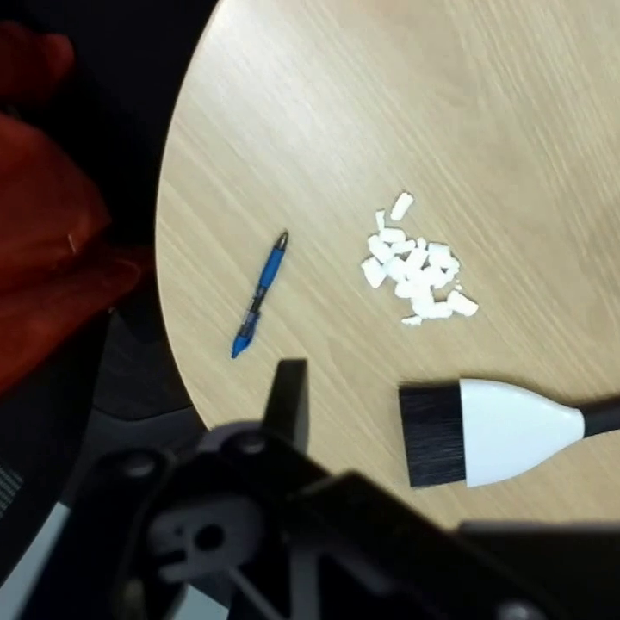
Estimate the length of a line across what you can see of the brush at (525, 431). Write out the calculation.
Actual span ~ 21.9 cm
Edge pixels: (403, 433), (614, 430)
Span in pixels = sqrt((614 - 403)**2 + (433 - 430)**2) = 211 px
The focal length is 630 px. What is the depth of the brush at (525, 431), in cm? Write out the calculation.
Depth = focal length * actual span / span in pixels = 630 * 21.9 / 211 = 65.4 cm
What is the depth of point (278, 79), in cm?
48.7
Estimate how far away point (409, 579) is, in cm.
7.6
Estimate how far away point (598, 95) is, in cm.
51.0
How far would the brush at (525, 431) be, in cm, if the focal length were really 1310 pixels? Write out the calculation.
Depth = focal length * actual span / span in pixels = 1310 * 21.9 / 211 = 136.0 cm
